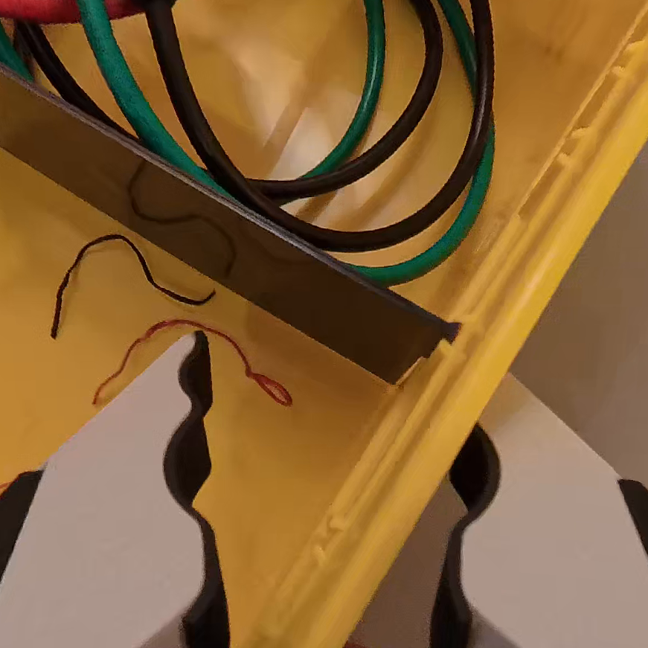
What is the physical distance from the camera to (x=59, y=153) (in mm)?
169

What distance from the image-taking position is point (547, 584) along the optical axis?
0.070 m

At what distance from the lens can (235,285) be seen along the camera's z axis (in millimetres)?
184

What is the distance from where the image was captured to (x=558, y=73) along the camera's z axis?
214 millimetres

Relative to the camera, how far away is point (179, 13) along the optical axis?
0.734 feet
